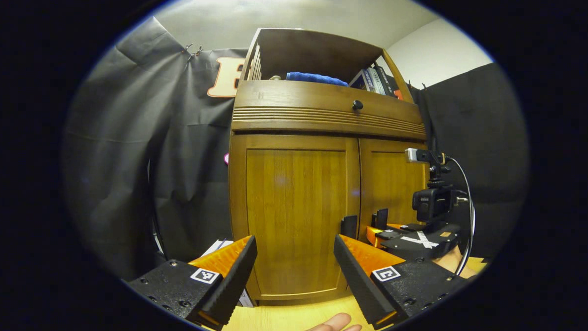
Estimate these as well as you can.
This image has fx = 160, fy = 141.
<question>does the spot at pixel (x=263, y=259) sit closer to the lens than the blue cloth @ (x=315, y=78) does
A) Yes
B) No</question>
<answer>A) Yes</answer>
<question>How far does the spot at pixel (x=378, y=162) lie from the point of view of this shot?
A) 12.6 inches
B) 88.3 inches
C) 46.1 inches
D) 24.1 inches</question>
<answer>A) 12.6 inches</answer>
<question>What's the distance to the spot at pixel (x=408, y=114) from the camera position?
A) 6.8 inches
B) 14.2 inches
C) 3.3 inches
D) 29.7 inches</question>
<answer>B) 14.2 inches</answer>
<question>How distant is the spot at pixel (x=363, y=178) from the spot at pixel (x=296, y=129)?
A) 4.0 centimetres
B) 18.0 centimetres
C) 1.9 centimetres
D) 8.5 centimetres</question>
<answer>B) 18.0 centimetres</answer>
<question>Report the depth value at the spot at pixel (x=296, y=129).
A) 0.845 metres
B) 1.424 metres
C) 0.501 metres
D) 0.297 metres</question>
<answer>D) 0.297 metres</answer>
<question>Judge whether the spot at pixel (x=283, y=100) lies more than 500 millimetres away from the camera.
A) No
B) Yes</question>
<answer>A) No</answer>
